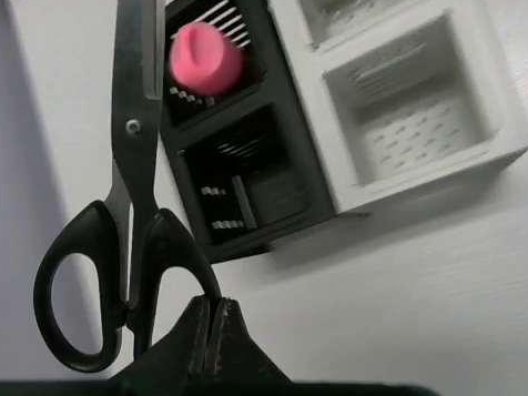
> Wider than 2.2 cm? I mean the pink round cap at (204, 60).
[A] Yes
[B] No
A
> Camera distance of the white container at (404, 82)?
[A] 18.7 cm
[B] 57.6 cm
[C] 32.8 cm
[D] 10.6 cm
C
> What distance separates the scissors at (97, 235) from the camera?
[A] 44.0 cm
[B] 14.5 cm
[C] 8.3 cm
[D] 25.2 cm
B
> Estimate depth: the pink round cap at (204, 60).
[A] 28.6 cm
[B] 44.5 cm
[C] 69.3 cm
A
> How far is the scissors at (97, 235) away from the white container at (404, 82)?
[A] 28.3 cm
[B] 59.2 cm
A
